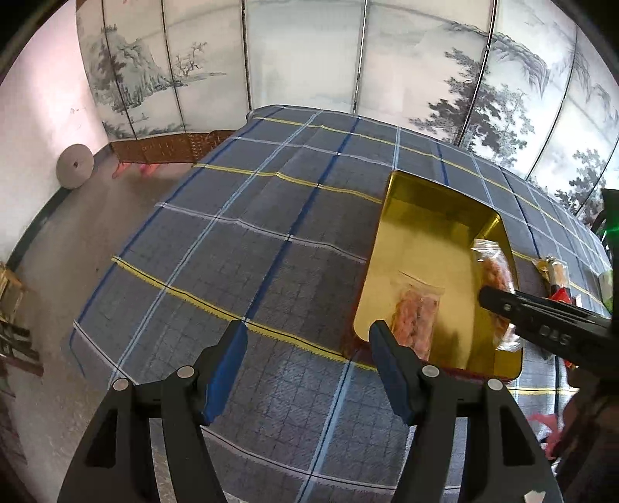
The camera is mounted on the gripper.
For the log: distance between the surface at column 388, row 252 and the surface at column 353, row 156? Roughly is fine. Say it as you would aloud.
twenty-two centimetres

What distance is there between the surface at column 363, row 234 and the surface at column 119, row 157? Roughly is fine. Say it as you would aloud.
two hundred nineteen centimetres

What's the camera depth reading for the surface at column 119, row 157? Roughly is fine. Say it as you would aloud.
one hundred forty centimetres

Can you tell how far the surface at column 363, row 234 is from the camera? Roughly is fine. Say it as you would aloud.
twenty-eight centimetres

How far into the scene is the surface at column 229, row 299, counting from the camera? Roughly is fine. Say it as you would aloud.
twenty-two centimetres

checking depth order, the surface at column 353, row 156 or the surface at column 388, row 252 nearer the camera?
the surface at column 388, row 252

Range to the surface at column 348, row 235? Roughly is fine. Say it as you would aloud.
twenty-eight centimetres

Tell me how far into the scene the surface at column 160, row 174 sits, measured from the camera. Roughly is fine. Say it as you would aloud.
one hundred forty-four centimetres

